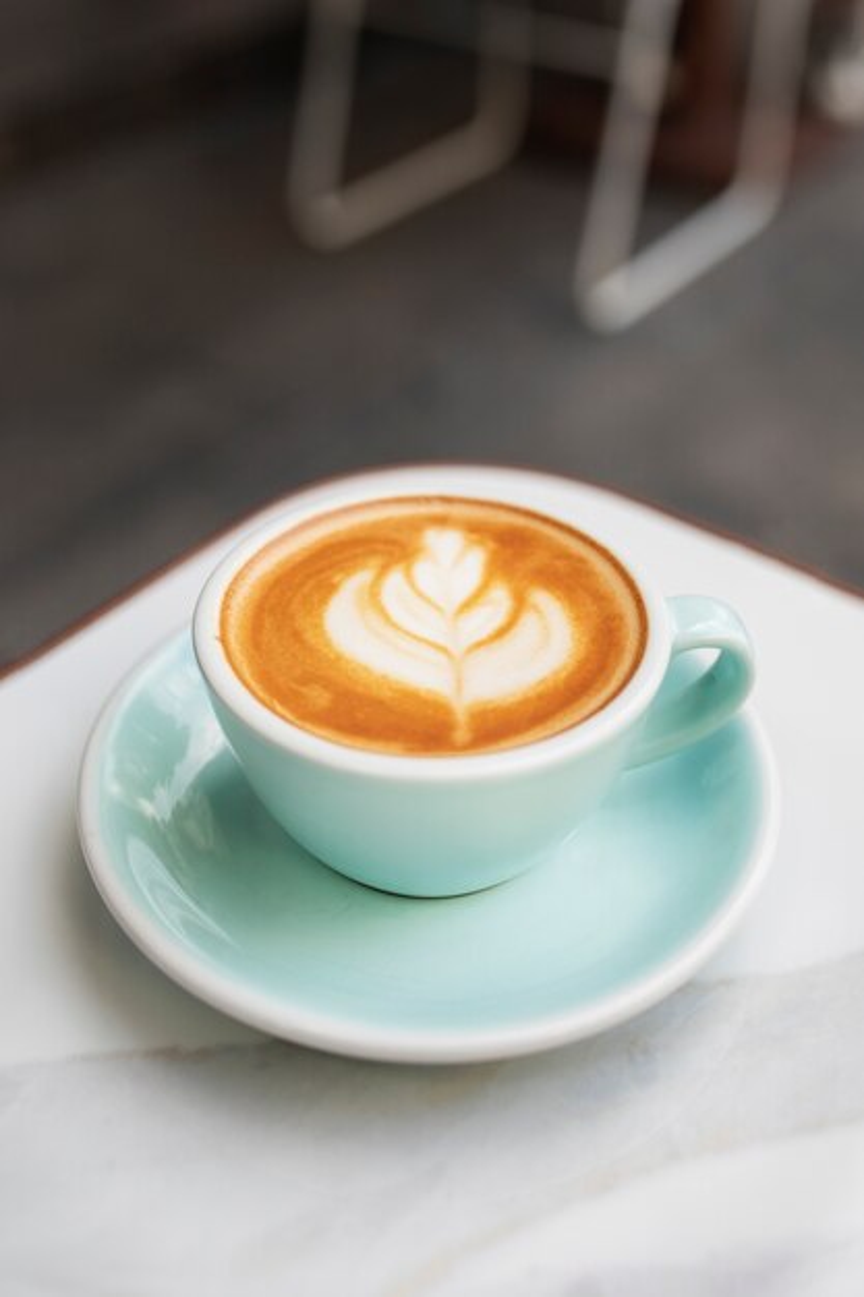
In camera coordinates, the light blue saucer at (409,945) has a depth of 0.490 m.
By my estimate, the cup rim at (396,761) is 0.466 m from the camera.
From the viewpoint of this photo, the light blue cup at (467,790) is 0.466 m away.
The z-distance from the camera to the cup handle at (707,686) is 0.518 m.
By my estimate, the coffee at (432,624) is 0.513 m from the camera.
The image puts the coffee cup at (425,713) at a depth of 0.485 m.
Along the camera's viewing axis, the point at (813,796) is 0.548 m out.
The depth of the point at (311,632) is 0.509 m.
